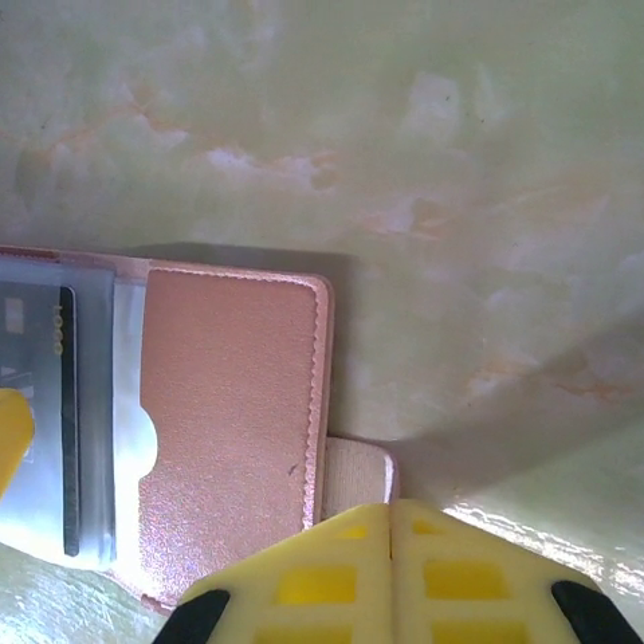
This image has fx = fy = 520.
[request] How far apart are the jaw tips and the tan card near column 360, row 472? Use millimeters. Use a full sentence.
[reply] The gap between the jaw tips and the tan card near column 360, row 472 is about 41 millimeters.
